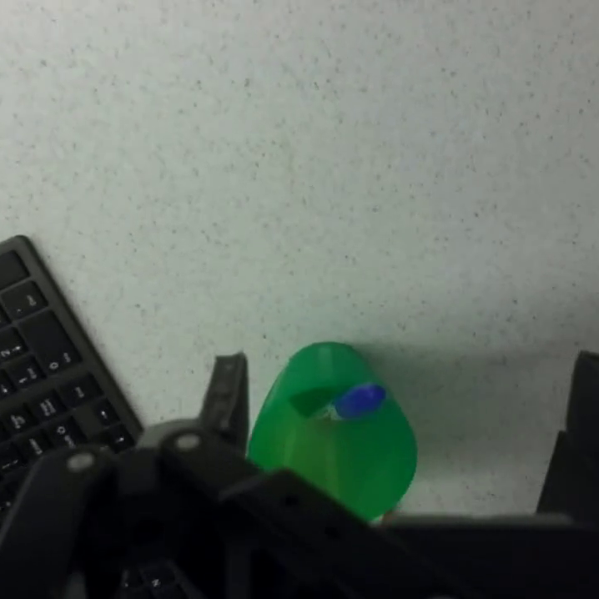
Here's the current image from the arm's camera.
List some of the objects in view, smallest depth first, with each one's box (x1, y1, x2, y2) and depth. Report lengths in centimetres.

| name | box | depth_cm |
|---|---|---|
| blue pen | [319, 383, 387, 420] | 27.1 |
| green plastic cup | [248, 342, 417, 521] | 27.9 |

